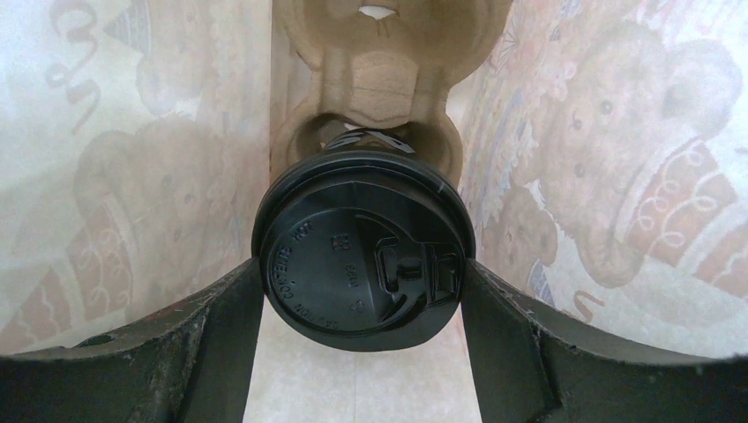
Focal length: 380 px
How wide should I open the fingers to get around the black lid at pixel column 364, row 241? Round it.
8 cm
